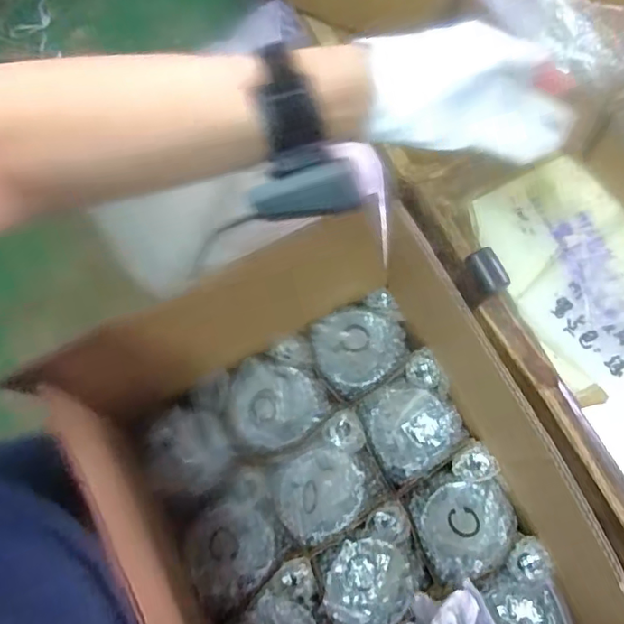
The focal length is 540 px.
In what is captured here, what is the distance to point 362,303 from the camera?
676 millimetres

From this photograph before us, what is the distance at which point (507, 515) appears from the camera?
0.572m

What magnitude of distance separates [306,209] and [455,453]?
14.14 inches

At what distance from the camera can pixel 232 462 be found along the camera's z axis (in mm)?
628

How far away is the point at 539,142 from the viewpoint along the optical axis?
391 mm

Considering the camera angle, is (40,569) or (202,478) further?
(202,478)

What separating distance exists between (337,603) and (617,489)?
33.5 cm

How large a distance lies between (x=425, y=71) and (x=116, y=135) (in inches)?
7.56

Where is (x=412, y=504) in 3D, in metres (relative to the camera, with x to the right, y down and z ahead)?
(0.114, 0.215, 0.593)

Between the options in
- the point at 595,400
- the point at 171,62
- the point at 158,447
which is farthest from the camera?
the point at 158,447

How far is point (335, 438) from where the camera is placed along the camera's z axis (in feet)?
2.015

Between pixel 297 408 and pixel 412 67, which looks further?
pixel 297 408

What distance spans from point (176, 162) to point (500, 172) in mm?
347

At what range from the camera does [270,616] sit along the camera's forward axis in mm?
583

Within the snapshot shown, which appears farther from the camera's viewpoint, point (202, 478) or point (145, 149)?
point (202, 478)

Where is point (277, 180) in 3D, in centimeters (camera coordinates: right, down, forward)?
(-2.0, -8.5, 35.4)

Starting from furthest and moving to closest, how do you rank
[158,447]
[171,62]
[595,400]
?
[158,447]
[595,400]
[171,62]

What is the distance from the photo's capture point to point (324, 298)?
652 mm

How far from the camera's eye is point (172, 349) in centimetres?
63.1

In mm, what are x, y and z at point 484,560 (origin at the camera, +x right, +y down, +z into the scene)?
(185, 265, 554)

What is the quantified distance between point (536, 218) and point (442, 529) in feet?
1.125

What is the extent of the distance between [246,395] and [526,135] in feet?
1.339

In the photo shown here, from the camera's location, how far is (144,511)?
1.991 feet
